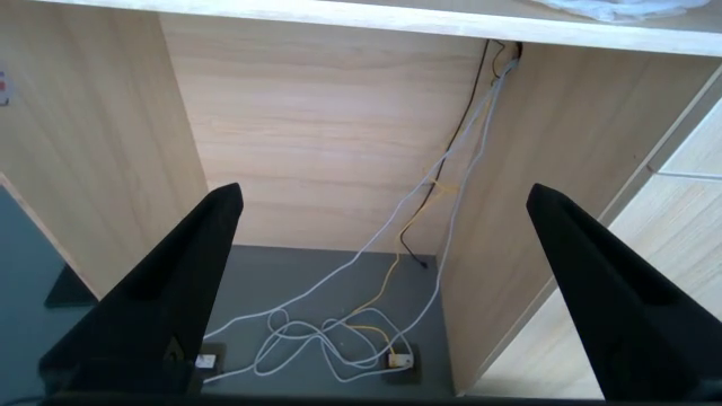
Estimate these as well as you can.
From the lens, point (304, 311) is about 110.7 cm away.
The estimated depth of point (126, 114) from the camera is 67.5 cm.
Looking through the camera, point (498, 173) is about 81.7 cm away.
